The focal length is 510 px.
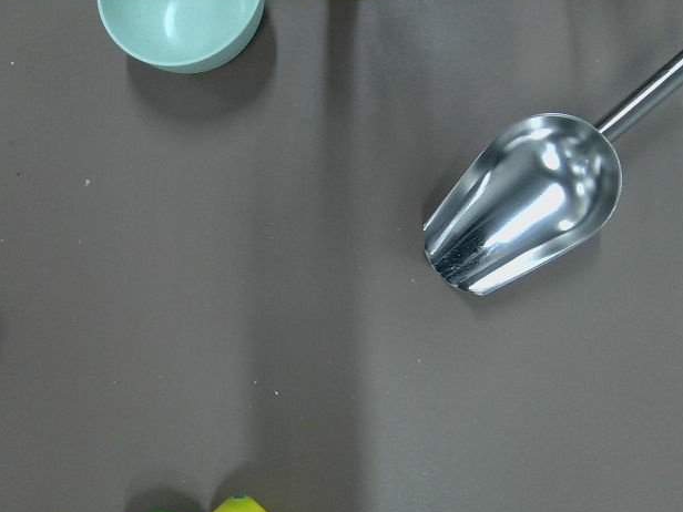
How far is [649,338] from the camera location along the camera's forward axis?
0.388 meters

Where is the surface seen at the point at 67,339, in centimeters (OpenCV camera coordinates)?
(-23.8, 7.3, 44.2)

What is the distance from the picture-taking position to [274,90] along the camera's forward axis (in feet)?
1.429

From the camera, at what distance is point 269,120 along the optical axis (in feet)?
1.425

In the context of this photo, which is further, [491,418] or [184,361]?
[184,361]

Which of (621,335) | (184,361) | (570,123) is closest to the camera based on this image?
(570,123)

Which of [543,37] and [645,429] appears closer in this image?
[645,429]

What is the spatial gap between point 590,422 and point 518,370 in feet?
0.211

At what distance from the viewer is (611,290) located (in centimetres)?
39.3

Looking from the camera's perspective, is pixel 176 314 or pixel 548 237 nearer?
pixel 548 237

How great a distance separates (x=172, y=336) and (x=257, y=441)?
0.370 feet

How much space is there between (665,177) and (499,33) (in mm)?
172

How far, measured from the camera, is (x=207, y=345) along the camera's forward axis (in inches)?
16.86

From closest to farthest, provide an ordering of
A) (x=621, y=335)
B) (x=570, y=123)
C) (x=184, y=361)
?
1. (x=570, y=123)
2. (x=621, y=335)
3. (x=184, y=361)

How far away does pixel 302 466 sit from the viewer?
41.3 centimetres

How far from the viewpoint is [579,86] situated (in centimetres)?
40.6

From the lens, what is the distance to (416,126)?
41.9 cm

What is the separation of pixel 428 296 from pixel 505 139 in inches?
5.21

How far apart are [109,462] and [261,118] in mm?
319

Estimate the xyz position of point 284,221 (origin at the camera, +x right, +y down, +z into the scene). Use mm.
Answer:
(-48, -29, 427)

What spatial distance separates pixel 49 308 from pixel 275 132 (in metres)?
0.251

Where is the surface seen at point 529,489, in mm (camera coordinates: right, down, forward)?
(143, 178, 391)

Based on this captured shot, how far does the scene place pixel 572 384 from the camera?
392 millimetres
